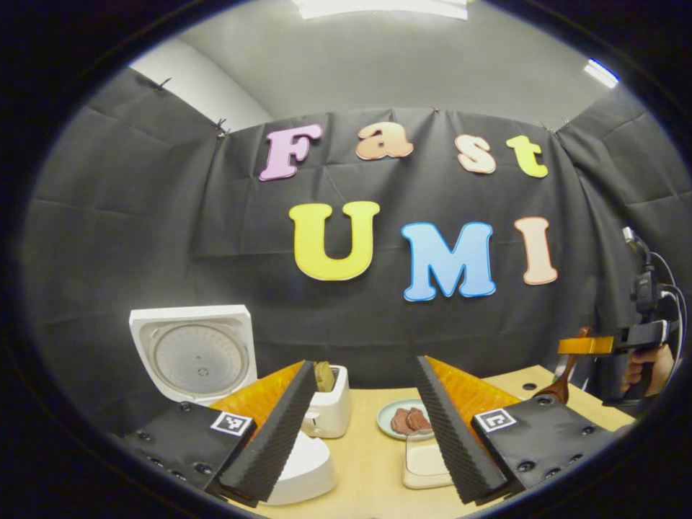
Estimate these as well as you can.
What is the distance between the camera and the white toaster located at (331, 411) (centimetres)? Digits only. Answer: 45.3
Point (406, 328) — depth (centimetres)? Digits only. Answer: 79.2
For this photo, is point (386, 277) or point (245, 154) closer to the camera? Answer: point (386, 277)
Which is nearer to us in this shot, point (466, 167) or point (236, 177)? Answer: point (466, 167)
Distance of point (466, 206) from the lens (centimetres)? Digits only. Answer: 78.6
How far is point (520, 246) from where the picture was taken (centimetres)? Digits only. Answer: 69.5
